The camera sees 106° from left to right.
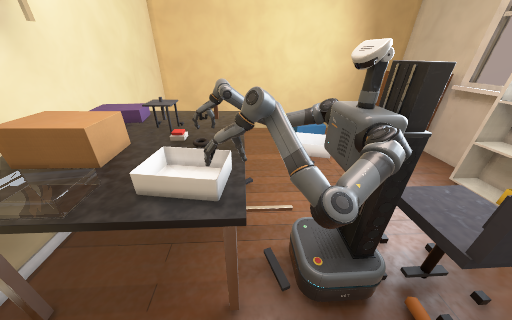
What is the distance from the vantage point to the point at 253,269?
1234 millimetres

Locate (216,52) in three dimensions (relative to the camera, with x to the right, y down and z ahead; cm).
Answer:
(-61.8, -168.2, 302.1)

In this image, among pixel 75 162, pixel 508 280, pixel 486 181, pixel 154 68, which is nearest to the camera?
pixel 75 162

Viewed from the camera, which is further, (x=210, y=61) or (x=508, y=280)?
(x=210, y=61)

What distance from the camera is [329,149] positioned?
90.2cm

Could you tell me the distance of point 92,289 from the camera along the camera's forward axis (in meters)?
1.111

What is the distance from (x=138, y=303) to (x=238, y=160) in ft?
3.176

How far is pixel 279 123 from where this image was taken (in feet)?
1.836

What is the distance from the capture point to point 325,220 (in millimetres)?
453

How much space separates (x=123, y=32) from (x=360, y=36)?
10.787ft

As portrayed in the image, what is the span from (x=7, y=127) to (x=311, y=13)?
135.34 inches

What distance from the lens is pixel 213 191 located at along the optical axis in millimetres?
640

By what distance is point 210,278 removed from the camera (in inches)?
46.41

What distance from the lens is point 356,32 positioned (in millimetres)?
3011

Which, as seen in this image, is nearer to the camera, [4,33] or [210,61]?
[4,33]

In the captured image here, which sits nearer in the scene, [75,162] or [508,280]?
[75,162]

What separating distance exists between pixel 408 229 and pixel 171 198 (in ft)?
5.914

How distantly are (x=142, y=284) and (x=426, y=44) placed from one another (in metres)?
4.314

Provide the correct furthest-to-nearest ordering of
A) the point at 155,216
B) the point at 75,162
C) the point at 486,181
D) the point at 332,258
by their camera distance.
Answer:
the point at 486,181 → the point at 332,258 → the point at 75,162 → the point at 155,216

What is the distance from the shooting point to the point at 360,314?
102.9 cm

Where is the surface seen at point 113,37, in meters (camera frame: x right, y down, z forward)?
(-1.464, -1.259, 1.984)

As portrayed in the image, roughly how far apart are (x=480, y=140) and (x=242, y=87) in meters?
2.991

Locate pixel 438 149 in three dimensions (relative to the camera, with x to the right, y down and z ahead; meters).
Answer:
(2.514, -0.145, 2.660)
